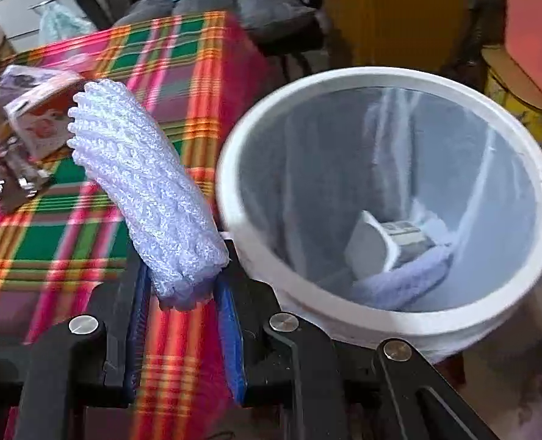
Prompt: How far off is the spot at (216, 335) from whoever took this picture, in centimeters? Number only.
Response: 18.8

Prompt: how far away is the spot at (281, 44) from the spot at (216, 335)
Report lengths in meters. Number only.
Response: 0.575

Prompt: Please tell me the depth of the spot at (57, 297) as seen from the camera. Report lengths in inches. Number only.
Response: 7.6

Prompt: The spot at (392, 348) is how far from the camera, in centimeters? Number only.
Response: 7.9

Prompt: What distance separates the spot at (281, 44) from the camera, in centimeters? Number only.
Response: 62.5

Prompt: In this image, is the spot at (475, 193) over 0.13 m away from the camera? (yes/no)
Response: yes

